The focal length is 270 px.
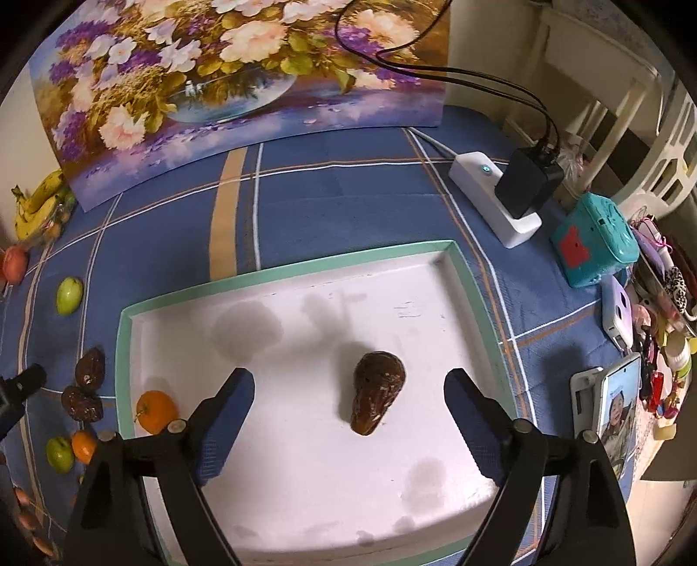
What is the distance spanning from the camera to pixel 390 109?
0.282 meters

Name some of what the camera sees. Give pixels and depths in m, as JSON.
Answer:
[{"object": "power strip", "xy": [497, 200], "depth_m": 0.224}, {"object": "brown fruit", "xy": [377, 392], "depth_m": 0.154}, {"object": "orange", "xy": [156, 412], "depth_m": 0.143}, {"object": "white tray", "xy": [279, 272], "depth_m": 0.191}]

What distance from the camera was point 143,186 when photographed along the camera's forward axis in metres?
0.272

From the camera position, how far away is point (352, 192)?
0.829 feet

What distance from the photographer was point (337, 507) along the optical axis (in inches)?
5.76

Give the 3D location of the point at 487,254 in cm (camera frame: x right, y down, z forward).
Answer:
(13.4, -4.3, 22.8)

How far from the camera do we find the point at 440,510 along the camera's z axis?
0.469 ft

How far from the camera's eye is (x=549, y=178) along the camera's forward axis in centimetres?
15.7

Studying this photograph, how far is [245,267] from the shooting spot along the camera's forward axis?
21.5 centimetres

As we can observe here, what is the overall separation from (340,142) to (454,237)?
7.15 inches

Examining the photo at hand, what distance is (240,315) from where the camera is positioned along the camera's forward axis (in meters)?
0.201

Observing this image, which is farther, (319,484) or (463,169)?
(463,169)

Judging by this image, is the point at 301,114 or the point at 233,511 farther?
the point at 301,114

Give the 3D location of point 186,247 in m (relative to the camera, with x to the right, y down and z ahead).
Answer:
(-0.157, -0.050, 0.224)

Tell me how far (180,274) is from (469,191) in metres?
0.306

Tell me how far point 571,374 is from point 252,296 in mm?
303

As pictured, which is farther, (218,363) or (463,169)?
(463,169)

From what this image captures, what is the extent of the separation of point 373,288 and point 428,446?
0.129 meters
